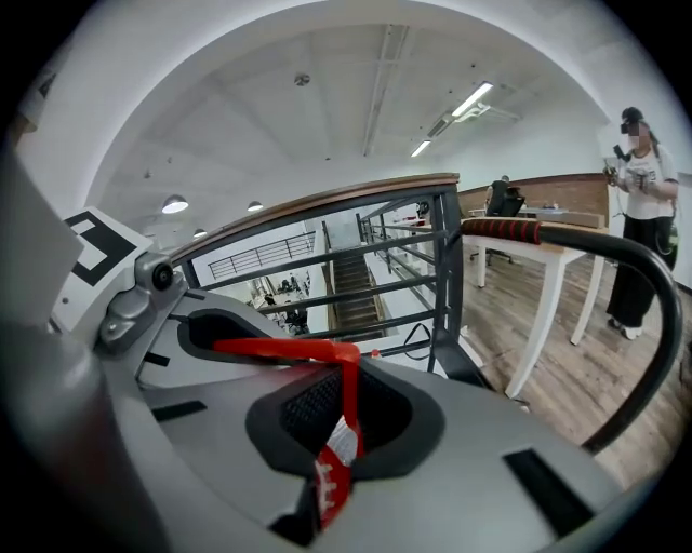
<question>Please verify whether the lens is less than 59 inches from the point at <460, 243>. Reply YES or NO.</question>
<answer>YES.</answer>
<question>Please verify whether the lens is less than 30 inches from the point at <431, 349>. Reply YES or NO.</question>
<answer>YES.</answer>
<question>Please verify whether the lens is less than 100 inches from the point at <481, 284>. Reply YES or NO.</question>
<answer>YES.</answer>
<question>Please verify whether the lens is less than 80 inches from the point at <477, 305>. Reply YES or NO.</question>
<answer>YES.</answer>
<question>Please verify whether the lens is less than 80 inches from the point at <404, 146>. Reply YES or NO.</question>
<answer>NO.</answer>
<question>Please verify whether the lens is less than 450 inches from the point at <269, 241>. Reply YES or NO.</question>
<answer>YES.</answer>
